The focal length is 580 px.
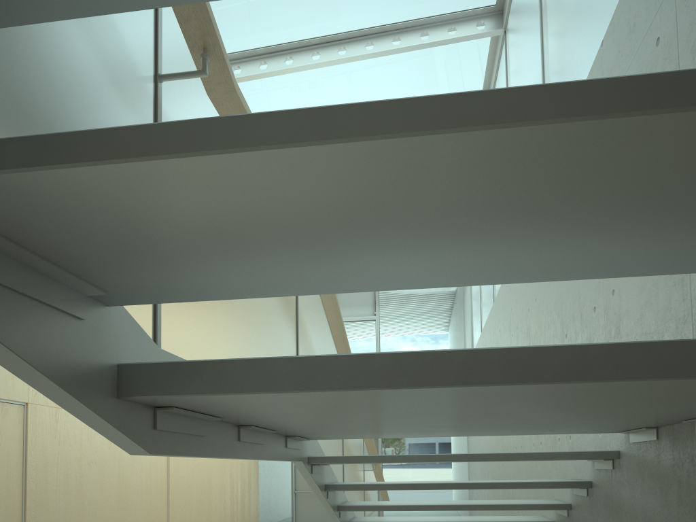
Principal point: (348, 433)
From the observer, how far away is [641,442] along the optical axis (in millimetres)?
2465

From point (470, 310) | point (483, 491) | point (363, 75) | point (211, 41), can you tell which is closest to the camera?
point (211, 41)

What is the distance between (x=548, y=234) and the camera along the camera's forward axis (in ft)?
2.60

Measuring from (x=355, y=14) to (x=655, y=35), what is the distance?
15.9 ft

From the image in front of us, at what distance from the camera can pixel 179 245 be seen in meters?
0.81

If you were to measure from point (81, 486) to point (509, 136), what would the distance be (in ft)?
21.9

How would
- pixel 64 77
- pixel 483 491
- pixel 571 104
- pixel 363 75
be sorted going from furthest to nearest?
pixel 483 491 > pixel 363 75 > pixel 64 77 > pixel 571 104

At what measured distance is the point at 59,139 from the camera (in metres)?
0.60

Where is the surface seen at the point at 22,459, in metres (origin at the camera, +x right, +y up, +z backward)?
(-3.11, -0.24, -5.50)

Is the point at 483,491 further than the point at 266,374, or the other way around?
the point at 483,491

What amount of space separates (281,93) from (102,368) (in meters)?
7.39

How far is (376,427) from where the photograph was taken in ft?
6.69

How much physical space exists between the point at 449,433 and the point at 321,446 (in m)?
1.16

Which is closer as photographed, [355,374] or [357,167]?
[357,167]

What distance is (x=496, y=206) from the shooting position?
707mm

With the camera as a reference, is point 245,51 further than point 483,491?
No

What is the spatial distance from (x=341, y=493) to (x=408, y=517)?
2.75 ft

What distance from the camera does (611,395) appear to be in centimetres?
122

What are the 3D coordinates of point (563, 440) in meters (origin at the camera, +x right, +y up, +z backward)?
(1.44, -0.04, -3.87)

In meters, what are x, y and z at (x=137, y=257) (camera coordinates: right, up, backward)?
(-0.31, 0.26, -0.86)

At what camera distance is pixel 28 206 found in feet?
2.25

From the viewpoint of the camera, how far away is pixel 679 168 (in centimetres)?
62

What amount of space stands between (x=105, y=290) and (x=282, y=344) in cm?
157
